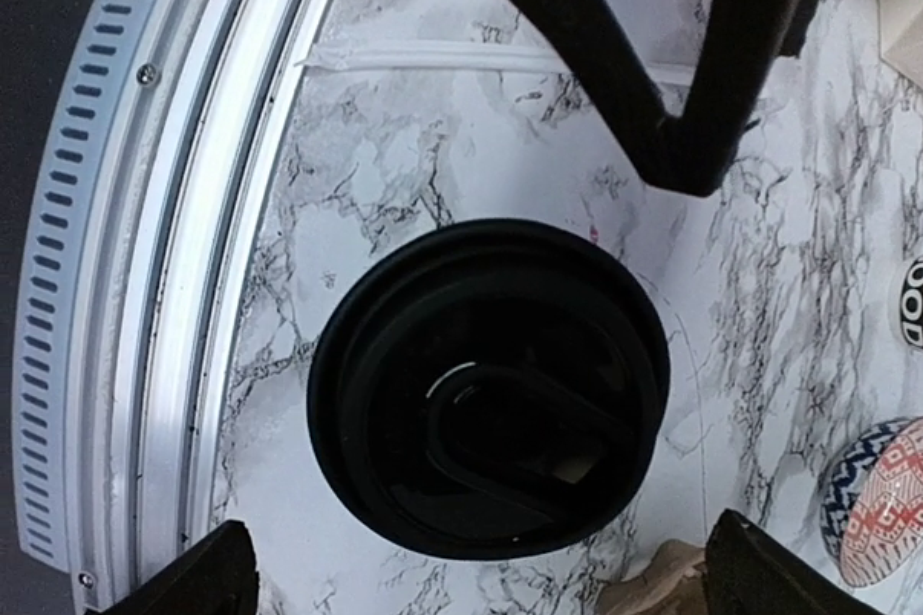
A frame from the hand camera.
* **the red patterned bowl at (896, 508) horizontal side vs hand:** right
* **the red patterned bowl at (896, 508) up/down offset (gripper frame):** down by 0.168 m
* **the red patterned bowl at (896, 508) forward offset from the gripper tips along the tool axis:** 0.111 m
